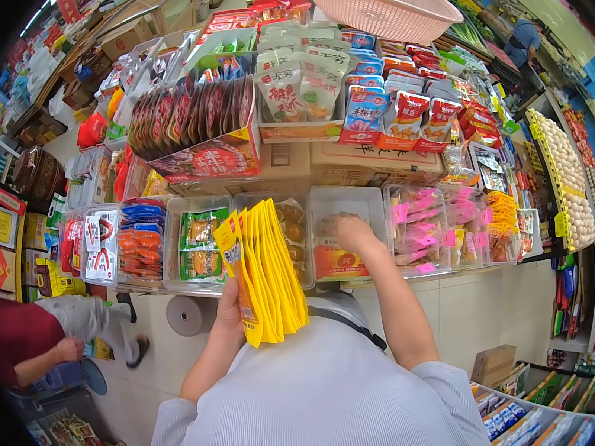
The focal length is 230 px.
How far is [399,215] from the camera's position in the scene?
42.6 cm

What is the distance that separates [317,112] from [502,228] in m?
0.556

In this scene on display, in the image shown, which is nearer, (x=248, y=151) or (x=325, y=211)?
(x=248, y=151)

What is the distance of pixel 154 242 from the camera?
0.416 meters

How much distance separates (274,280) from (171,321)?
112.6 centimetres

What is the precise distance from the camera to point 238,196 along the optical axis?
45.6 centimetres

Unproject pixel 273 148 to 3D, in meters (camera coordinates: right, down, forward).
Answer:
(-0.045, -0.138, 0.409)

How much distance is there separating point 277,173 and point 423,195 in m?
0.316

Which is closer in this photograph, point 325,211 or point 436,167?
point 436,167

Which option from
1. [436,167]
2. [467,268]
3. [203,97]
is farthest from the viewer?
[467,268]

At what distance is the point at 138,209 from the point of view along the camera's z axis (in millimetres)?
416

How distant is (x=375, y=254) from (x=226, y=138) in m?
0.303

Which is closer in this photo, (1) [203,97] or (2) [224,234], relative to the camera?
(1) [203,97]

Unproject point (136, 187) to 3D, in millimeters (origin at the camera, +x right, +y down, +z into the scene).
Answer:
(-440, -96, 506)

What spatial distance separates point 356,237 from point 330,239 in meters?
0.104

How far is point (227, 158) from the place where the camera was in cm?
31.8

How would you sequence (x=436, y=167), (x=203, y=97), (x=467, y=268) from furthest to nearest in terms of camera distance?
(x=467, y=268) → (x=436, y=167) → (x=203, y=97)

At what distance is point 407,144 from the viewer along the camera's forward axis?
38.0 centimetres

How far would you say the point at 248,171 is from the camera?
37.4 centimetres

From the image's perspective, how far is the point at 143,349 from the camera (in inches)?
41.24

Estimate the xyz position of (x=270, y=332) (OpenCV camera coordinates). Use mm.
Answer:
(-34, 135, 259)

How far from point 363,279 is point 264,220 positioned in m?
0.299

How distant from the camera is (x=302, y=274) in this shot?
486mm
